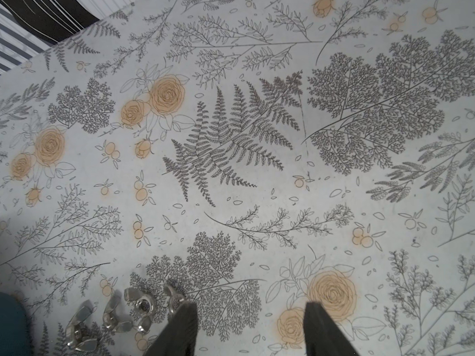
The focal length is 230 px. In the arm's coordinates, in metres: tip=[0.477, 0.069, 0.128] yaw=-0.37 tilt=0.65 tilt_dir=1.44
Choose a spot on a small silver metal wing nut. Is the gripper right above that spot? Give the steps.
Small silver metal wing nut: at (82, 343)
Going straight down, the gripper lands at: (273, 270)
Offset right in the picture ≈ -0.179 m
Offset up in the picture ≈ -0.066 m
Picture right, in the arm's axes = (cos(yaw), sin(yaw)) = (cos(-0.37), sin(-0.37)) = (0.932, -0.362)
Picture up, in the arm's axes = (-sin(yaw), cos(yaw)) = (0.362, 0.932)
Move = offset right · picture right + offset up · picture up = -0.179 · (0.932, -0.362) + (-0.066) · (0.362, 0.932) = (-0.191, 0.003) m
New position = tip + move = (0.477, 0.069) + (-0.191, 0.003) = (0.286, 0.072) m
Distance to move = √((-0.191)² + 0.003²) = 0.191 m
Lined up (within 0.02 m)? 0.191 ≥ 0.02, so no
